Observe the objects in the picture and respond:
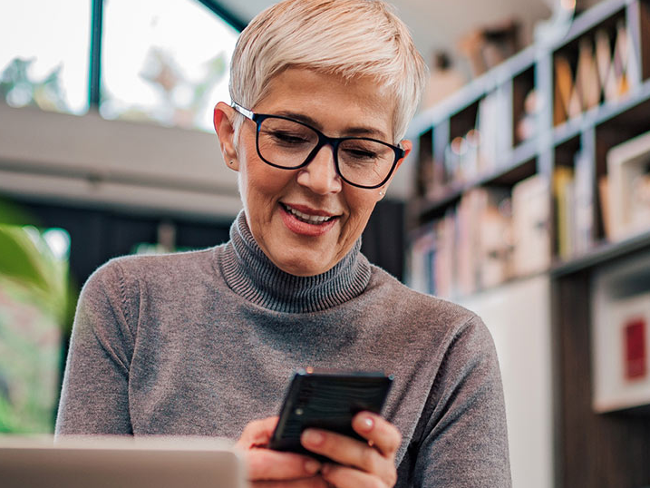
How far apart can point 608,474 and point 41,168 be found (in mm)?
2206

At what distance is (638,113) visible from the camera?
3.29 m

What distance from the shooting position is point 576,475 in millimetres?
3359

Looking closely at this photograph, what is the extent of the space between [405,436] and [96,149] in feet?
10.8

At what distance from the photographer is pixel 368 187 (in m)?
1.19

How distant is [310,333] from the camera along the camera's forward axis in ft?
4.16

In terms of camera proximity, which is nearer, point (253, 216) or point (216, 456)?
point (216, 456)

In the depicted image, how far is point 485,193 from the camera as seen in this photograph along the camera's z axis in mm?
3917

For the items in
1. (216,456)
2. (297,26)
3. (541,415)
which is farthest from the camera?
(541,415)

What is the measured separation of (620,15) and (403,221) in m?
1.48

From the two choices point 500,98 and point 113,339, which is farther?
point 500,98

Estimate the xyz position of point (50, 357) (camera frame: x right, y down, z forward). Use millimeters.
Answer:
(-984, 408, 4120)

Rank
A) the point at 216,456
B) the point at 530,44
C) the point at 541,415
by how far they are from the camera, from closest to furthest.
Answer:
the point at 216,456 < the point at 541,415 < the point at 530,44

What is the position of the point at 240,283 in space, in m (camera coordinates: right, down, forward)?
(-0.09, 0.04, 1.30)

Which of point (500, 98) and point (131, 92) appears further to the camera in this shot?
point (131, 92)

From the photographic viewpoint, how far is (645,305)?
3.27m

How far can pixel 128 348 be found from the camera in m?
1.25

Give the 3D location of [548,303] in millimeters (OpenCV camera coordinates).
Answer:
(661, 176, 3490)

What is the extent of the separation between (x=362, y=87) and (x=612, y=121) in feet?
7.67

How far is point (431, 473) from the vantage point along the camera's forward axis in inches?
44.4

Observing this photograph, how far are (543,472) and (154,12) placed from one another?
8.16ft

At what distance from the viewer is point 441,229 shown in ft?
13.8

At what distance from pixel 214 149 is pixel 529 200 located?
53.6 inches
